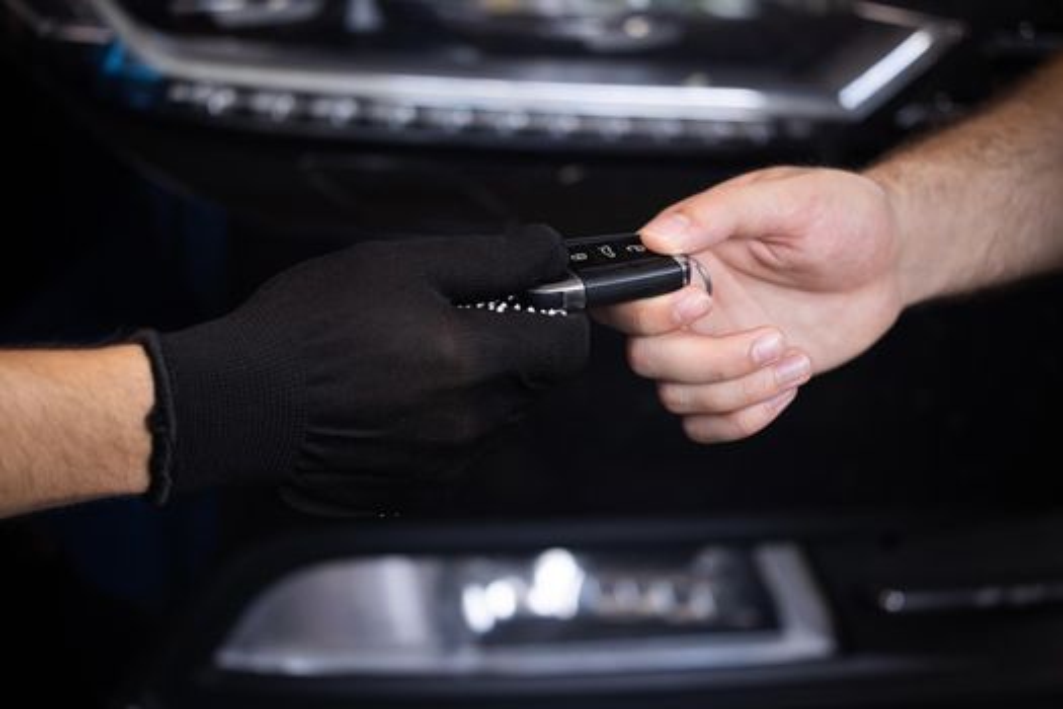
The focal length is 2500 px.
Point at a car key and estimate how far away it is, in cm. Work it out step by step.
Location: (614, 274)
Endpoints: (525, 294), (697, 262)
Span in the image = sqrt((697 - 525)^2 + (294 - 262)^2) = 175 px
Physical span: about 7.4 cm
Distance from the camera = focal length * physical span / span in the image = 2500 * 7.4 / 175 = 105.7 cm
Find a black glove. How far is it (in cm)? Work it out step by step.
Location: (359, 369)
Endpoints: (156, 438), (582, 317)
Span in the image = sqrt((582 - 156)^2 + (438 - 317)^2) = 443 px
Physical span: about 18.0 cm
Distance from the camera = focal length * physical span / span in the image = 2500 * 18.0 / 443 = 101.6 cm
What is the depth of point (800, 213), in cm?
115.8
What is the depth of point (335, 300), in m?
1.012
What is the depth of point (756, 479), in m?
1.393
